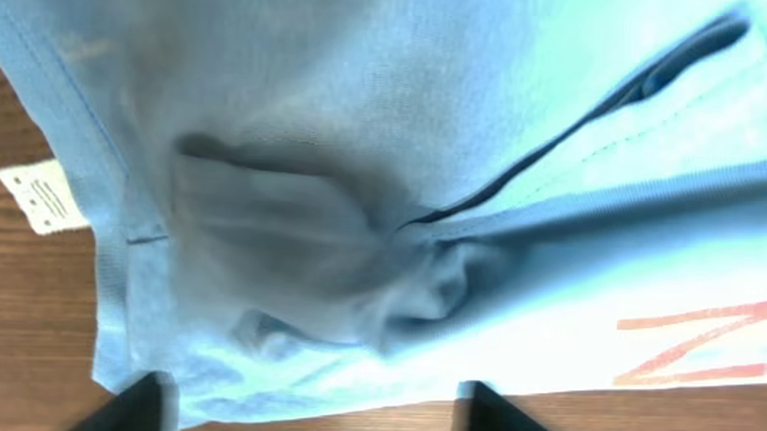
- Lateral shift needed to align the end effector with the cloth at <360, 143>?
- right by 1.3 cm
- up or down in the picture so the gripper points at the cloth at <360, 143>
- up
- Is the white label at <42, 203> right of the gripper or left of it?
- left
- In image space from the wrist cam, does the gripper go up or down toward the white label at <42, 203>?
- up
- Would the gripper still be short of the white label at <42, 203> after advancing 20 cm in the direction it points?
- no
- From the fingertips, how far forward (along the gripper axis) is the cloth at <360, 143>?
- 6.0 cm
